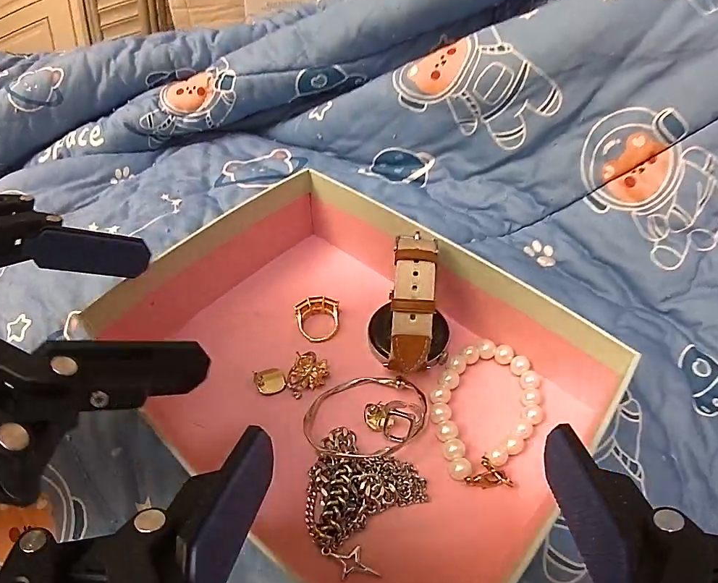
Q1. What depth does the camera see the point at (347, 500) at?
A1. roughly 0.164m

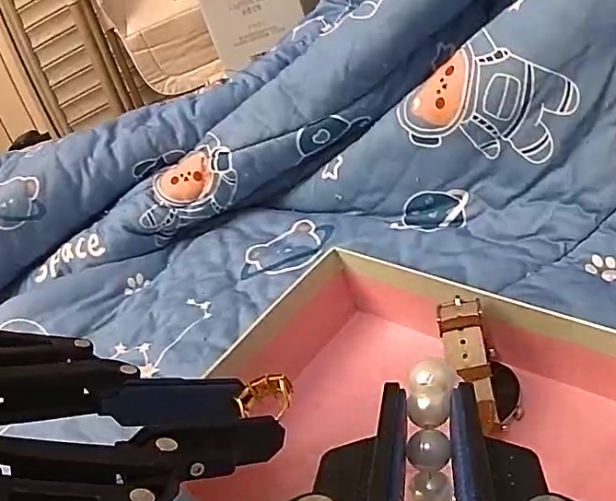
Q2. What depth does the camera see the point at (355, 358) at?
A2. roughly 0.303m

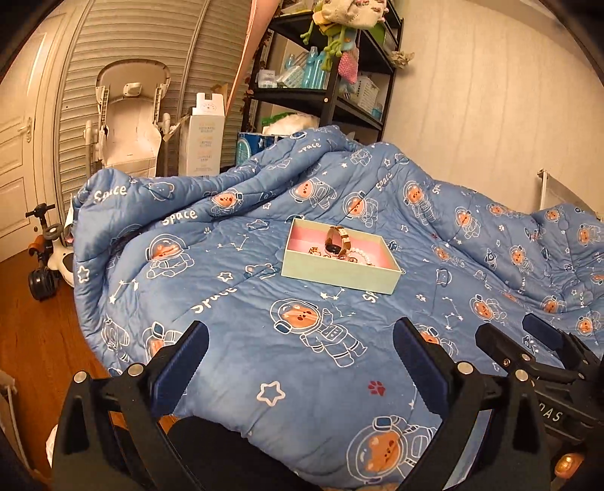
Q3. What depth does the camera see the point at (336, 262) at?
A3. roughly 0.360m

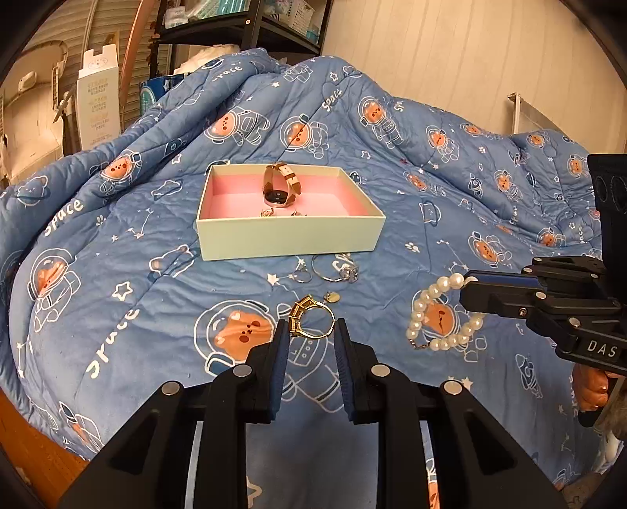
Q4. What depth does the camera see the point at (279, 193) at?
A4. roughly 0.339m

